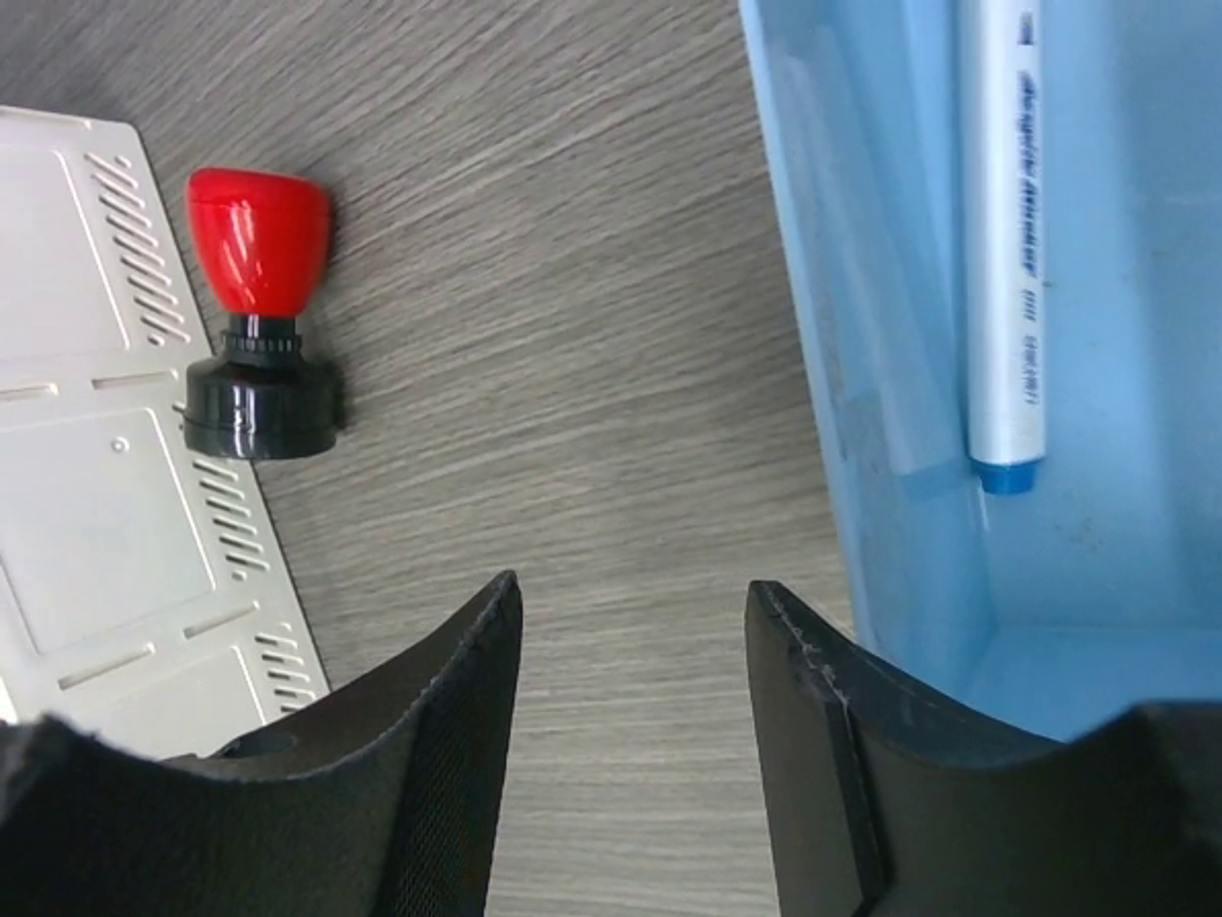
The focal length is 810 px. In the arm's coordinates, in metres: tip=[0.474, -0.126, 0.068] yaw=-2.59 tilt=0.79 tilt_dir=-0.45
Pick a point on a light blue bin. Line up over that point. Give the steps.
Light blue bin: at (1151, 575)
Where the gripper would land: (744, 529)
Offset right in the picture ≈ 0.084 m
Offset up in the picture ≈ 0.003 m
Picture right, in the arm's axes = (cos(yaw), sin(yaw)) = (cos(-2.59), sin(-2.59)) = (-0.852, -0.524)
Picture up, in the arm's axes = (-sin(yaw), cos(yaw)) = (0.524, -0.852)
Move = offset right * picture right + offset up * picture up = 0.084 * (-0.852, -0.524) + 0.003 * (0.524, -0.852) = (-0.070, -0.047) m
New position = tip + move = (0.474, -0.126) + (-0.070, -0.047) = (0.404, -0.173) m
Distance to move = sqrt((-0.070)^2 + (-0.047)^2) = 0.084 m
Lined up before moving (within 0.02 m)? 0.084 >= 0.02, so no
